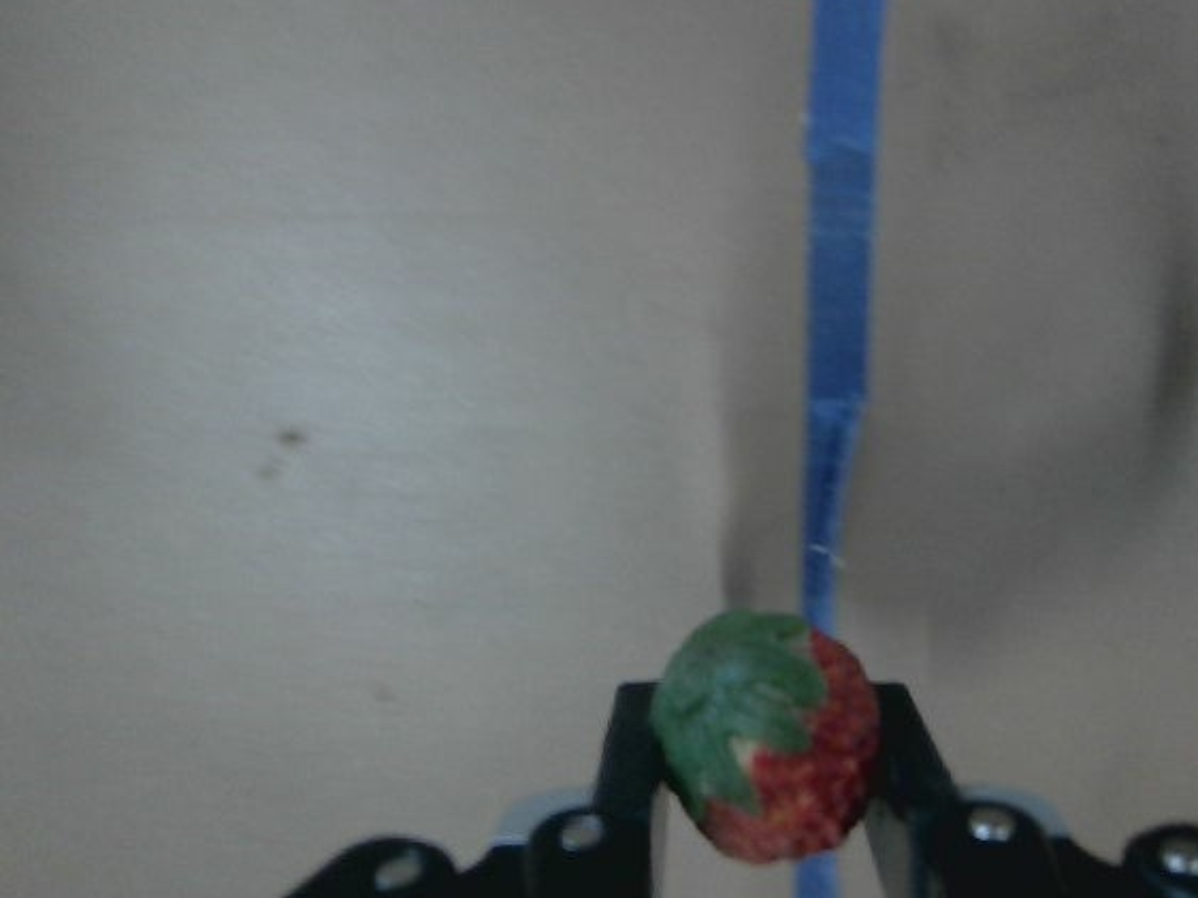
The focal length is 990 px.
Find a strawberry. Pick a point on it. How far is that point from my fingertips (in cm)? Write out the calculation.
Where the fingertips would meet: at (760, 746), depth ~ 16.0 cm
Strawberry: at (764, 717), depth ~ 12.3 cm
Ahead = object depth - fingertip depth = 12.3 - 16.0 = -3.7 cm
Right of the fingertips ~ -0.2 cm
Down from the fingertips ~ -1.7 cm
Distance = sqrt(ahead**2 + right**2 + down**2) = sqrt((-3.7)**2 + (-0.2)**2 + (-1.7)**2) = 4.1 cm
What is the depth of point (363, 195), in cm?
15.5
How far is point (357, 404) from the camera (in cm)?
16.6
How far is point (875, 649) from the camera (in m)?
0.175
